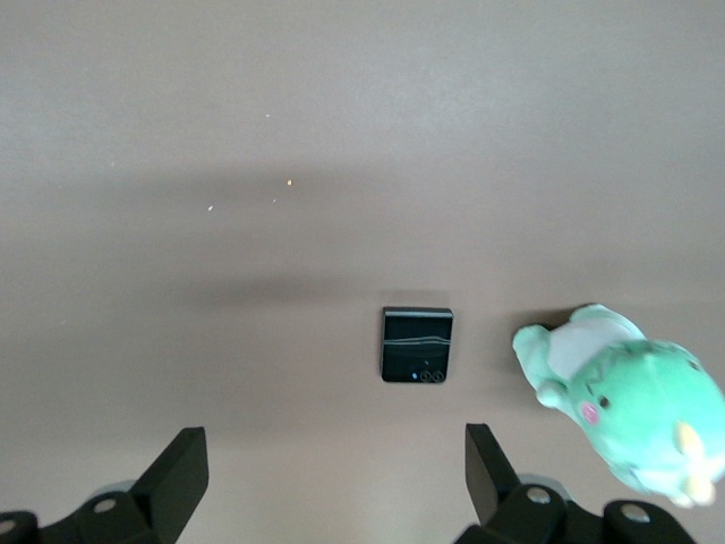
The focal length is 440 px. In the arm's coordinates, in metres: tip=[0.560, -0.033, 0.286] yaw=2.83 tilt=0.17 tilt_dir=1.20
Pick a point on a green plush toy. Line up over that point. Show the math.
Green plush toy: pixel (629, 391)
Going straight down, the gripper lands at: (354, 252)
Gap right in the image ≈ 0.196 m
Gap up in the image ≈ -0.063 m
Image right, in the arm's axes = (cos(yaw), sin(yaw)) = (cos(2.83), sin(2.83)) = (-0.952, 0.307)
Image up, in the arm's axes = (-sin(yaw), cos(yaw)) = (-0.307, -0.952)
Move = gap right × image right + gap up × image up = 0.196 × (-0.952, 0.307) + (-0.063) × (-0.307, -0.952) = (-0.167, 0.120) m
Target = tip + move = (0.560, -0.033) + (-0.167, 0.120) = (0.393, 0.087) m
Length of the move = √((-0.167)² + 0.120²) = 0.206 m
Lined up before moving (within 0.02 m)? 0.206 ≥ 0.02, so no
